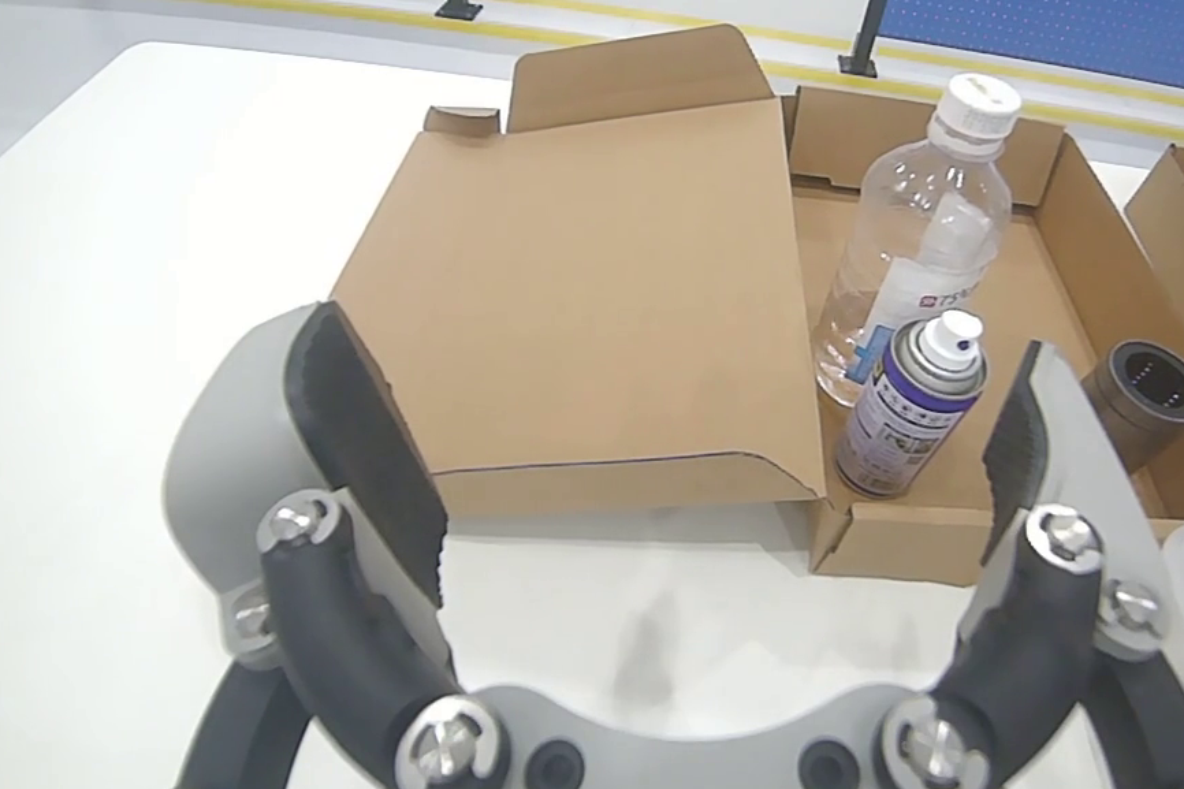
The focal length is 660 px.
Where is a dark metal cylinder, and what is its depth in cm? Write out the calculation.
Position in the image: (1145, 389)
Endpoints: (1108, 356), (1175, 437)
Size in the image = √((1175 - 1108)² + (437 - 356)²) = 105 px
Physical size ≈ 4.8 cm
Depth = focal length · physical size / size in the image = 660 · 4.8 / 105 = 30.2 cm
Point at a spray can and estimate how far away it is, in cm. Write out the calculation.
Position in the image: (926, 384)
Endpoints: (871, 379), (956, 424)
Size in the image = √((956 - 871)² + (424 - 379)²) = 96 px
Physical size ≈ 3.9 cm
Depth = focal length · physical size / size in the image = 660 · 3.9 / 96 = 26.8 cm
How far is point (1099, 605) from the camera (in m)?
0.077
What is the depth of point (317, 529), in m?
0.074
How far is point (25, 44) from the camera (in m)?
1.995
